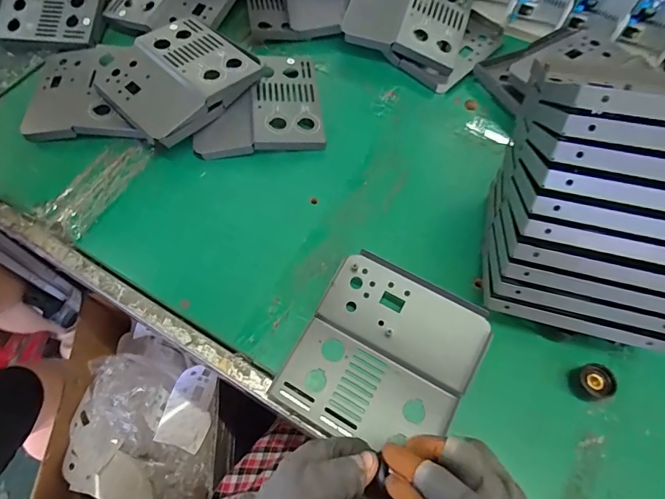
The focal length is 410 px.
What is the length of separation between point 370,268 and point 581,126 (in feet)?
0.701

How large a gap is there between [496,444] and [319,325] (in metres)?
0.199

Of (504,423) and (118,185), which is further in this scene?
(118,185)

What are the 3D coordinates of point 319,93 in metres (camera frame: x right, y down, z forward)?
(-0.020, -0.212, 0.562)

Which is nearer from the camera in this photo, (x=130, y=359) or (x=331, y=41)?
(x=331, y=41)

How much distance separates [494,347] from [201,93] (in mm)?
444

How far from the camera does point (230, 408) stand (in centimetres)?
74.0

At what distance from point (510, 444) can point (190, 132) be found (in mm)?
488

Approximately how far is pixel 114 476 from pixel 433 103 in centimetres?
78.4

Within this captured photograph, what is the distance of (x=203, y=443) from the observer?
698 millimetres

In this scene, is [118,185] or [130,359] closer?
[118,185]

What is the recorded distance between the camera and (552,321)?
41.0cm

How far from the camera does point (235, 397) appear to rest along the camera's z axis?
744mm

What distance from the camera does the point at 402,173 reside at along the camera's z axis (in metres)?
0.528

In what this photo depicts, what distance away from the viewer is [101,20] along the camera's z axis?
617mm

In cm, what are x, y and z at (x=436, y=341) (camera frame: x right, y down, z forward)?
(10.0, 8.9, 41.5)

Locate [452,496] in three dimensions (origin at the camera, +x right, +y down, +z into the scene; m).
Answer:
(0.071, 0.149, 0.257)

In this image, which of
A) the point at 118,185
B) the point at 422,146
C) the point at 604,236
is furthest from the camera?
the point at 422,146

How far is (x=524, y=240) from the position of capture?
1.186ft

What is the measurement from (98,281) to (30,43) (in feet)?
1.453

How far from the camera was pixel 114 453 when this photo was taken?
0.689 meters

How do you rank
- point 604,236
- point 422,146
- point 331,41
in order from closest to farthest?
point 604,236 < point 422,146 < point 331,41

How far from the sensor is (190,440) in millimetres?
707
